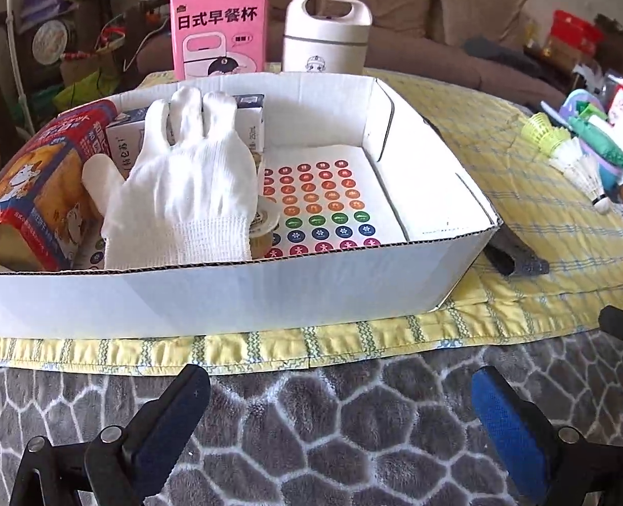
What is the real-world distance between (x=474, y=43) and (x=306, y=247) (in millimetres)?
1510

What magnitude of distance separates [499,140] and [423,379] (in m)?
0.39

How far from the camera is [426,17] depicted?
3.718 feet

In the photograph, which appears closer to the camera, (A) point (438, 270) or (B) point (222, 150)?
(A) point (438, 270)

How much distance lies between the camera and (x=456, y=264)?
0.13 m

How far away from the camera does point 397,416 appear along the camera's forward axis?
130 mm

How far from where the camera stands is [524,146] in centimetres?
37.7

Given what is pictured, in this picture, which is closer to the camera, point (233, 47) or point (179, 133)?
point (179, 133)

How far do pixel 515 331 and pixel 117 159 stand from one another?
323mm

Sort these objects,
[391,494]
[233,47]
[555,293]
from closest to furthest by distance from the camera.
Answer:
[391,494] < [555,293] < [233,47]

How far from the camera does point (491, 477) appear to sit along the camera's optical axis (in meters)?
0.10

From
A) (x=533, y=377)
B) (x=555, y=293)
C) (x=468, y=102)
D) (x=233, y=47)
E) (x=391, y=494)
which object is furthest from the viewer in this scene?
(x=468, y=102)

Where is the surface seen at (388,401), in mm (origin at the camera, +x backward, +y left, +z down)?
(-135, -36, 72)

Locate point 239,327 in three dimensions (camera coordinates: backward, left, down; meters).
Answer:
(-0.143, 0.035, 0.035)

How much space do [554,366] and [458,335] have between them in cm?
7.9

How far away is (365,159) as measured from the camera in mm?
256

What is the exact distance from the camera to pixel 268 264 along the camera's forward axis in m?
0.10

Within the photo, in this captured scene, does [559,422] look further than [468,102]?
No

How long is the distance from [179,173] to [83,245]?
0.301 feet

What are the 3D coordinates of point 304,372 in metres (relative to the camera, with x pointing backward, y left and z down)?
(-0.144, 0.004, 0.058)

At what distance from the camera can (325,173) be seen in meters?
0.24

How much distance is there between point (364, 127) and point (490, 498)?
0.964 feet

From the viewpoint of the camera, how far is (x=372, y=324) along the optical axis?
16.2 centimetres
